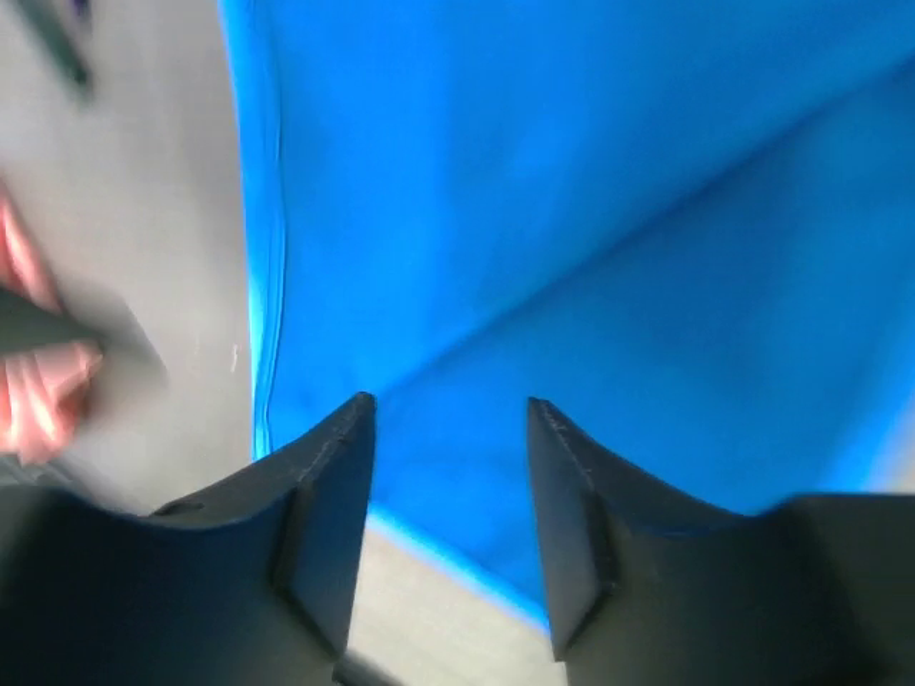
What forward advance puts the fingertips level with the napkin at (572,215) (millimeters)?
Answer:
approx. 51 millimeters
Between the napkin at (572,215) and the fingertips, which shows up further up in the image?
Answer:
the napkin at (572,215)
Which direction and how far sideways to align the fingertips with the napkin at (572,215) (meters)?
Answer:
right 0.035 meters
